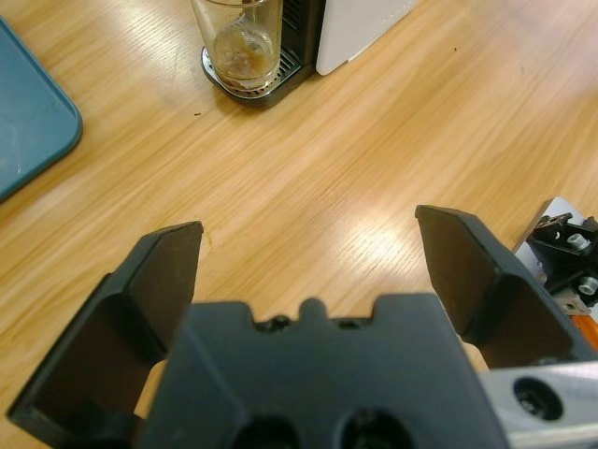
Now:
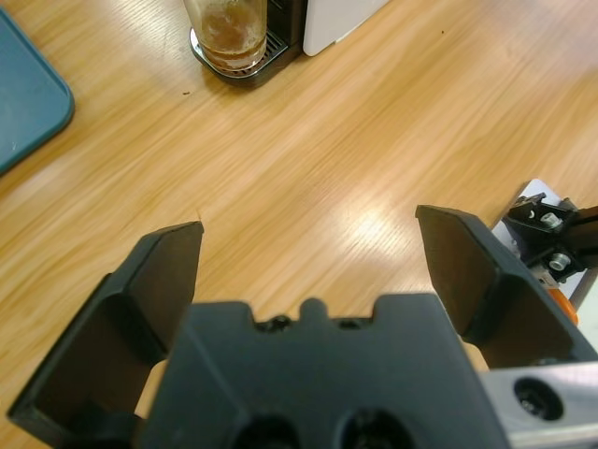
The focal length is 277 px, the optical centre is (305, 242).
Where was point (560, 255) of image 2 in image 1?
[589, 279]
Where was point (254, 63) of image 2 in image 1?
[267, 83]
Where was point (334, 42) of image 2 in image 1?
[347, 61]
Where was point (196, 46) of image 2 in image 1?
[208, 66]
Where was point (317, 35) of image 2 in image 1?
[330, 53]
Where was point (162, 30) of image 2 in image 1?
[172, 50]
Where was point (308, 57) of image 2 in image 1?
[321, 76]
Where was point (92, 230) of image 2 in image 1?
[99, 256]
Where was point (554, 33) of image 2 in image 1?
[567, 48]
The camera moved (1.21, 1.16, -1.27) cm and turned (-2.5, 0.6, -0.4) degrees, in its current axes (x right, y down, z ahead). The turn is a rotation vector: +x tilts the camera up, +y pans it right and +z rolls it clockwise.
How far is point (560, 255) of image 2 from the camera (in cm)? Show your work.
Match in image 1: (589, 279)
Lens distortion: too large to triangulate
Depth ≈ 26.3 cm
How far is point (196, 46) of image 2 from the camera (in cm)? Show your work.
Match in image 1: (208, 66)
Lens distortion: small
With the camera's turn undone = (208, 66) rotated by (2.5, -0.6, 0.4) degrees = (203, 47)
Disparity in x = 203 − 196 = 7 px, too small to triangulate
Depth ≈ 26.9 cm
